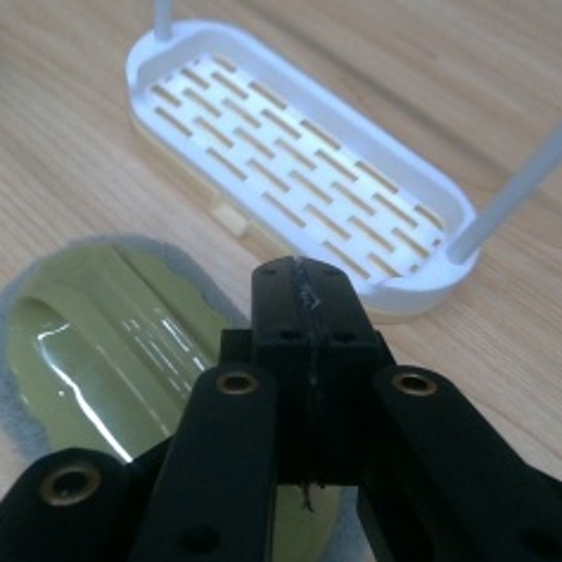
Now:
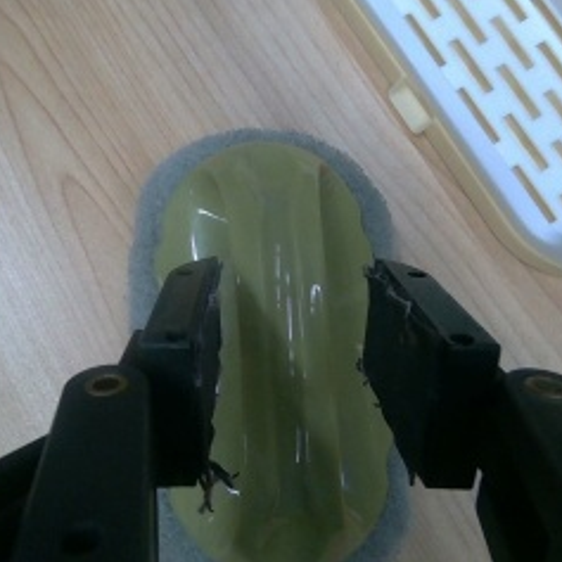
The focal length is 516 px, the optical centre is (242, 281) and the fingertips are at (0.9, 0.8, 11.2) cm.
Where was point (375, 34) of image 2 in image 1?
[186, 167]
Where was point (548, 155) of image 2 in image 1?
[348, 228]
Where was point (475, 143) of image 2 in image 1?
[287, 232]
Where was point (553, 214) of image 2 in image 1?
[366, 272]
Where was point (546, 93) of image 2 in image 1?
[332, 184]
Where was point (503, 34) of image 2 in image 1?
[287, 149]
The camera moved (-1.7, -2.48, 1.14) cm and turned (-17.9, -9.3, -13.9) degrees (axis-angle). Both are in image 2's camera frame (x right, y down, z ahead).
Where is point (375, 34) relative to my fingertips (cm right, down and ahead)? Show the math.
Same point in image 1: (186, 167)
Lens distortion: small
Corrected for the turn = (186, 167) rotated by (17.9, 9.3, 13.9) degrees = (322, -21)
Parallax in y = -21 − 34 = -55 px
Pixels from centre = -21 − 281 = -302 px
Depth = (focal length × move down − pixels from centre × move ahead) / parallax = (516 × (-2.48) − (-302) × 1.14) / (-55) = (-1279.68 − (-344.28)) / (-55) = -935.4 / (-55) = 17.0 cm
Right of the camera = (x − centre x) × depth / focal length = (375 − 242) × 17.0 / 516 = 4.4 cm
Down from the camera = (y − centre y) × depth / focal length = (34 − 281) × 17.0 / 516 = -8.1 cm
Offset = (right, down, depth) − fingertips = (4.4, -8.1, 17.0) − (0.9, 0.8, 11.2) = (3.5, -8.9, 5.8) cm
Between the fingers? no
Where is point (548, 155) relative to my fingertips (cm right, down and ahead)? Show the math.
Same point in image 1: (348, 228)
Lens distortion: small
Corrected for the turn = (348, 228) rotated by (17.9, 9.3, 13.9) degrees = (484, 91)
Parallax in x = 484 − 548 = -64 px
Pixels from centre = 484 − 242 = 242 px
Depth = (focal length × move right − pixels from centre × move ahead) / parallax = (516 × (-1.7) − 242 × 1.14) / (-64) = (-877.2 − 275.88) / (-64) = -1153.08 / (-64) = 18.0 cm
Right of the camera = (x − centre x) × depth / focal length = (548 − 242) × 18.0 / 516 = 10.7 cm
Down from the camera = (y − centre y) × depth / focal length = (155 − 281) × 18.0 / 516 = -4.4 cm
Offset = (right, down, depth) − fingertips = (10.7, -4.4, 18.0) − (0.9, 0.8, 11.2) = (9.8, -5.2, 6.8) cm
Between the fingers? no
